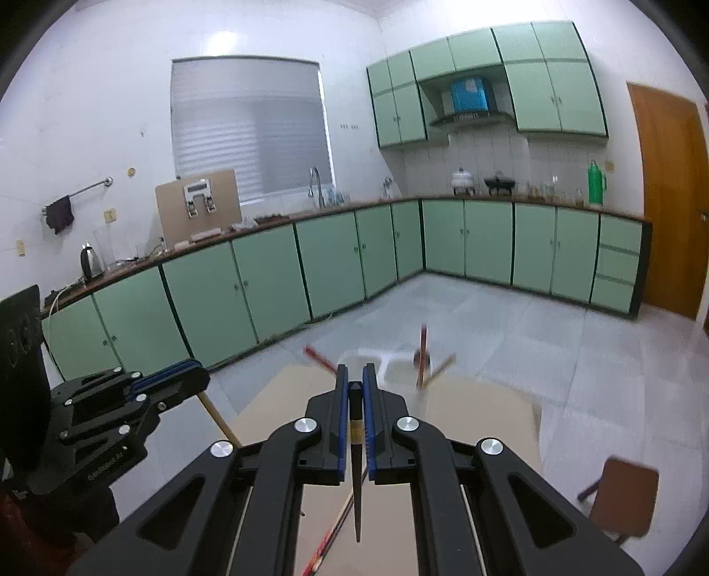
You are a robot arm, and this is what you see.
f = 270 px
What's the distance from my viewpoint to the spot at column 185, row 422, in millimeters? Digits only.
1103
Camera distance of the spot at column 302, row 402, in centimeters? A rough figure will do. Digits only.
53
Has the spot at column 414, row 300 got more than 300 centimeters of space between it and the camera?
No.
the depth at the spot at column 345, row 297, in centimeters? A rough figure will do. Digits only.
207
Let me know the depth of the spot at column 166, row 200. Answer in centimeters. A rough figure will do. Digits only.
126
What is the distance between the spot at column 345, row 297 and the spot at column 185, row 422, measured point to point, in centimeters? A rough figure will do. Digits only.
142
